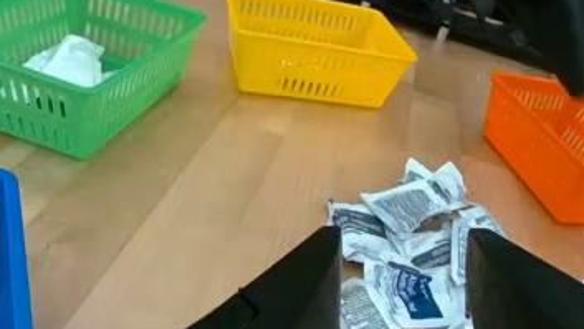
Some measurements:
### What's the depth to the surface at (55,119)? Answer in cm. Answer in a sentence.
The distance between the lens and the surface at (55,119) is 30.5cm.

### If you stretched a string from the surface at (348,159) straight to the surface at (351,207), how long would it be? Answer in cm. Answer in a sentence.
The segment joining the surface at (348,159) and the surface at (351,207) has a length of 6.1cm.

### Is it the surface at (348,159) or the surface at (487,78) that's farther from the camera? Answer in a sentence.
Of the surface at (348,159) and the surface at (487,78), the one with the larger depth is the surface at (487,78).

### Camera distance of the surface at (485,118)? Answer in cm. Answer in a sentence.
The surface at (485,118) appears at a camera distance of 46.6cm.

### how much behind the surface at (280,53) is the surface at (462,103)
Answer in cm. Answer in a sentence.
Taking the surface at (280,53) as the reference, the surface at (462,103) is farther away by 11.7cm.

### How far off is the surface at (351,207) from whoever took this picture? Answer in cm. Answer in a sentence.
Along the camera's viewing axis, the surface at (351,207) is 33.6cm out.

### What is the Euclidean distance between the surface at (485,118) and the surface at (280,53)? Answer in cm. Answer in a sentence.
The surface at (485,118) and the surface at (280,53) are 19.5cm apart.

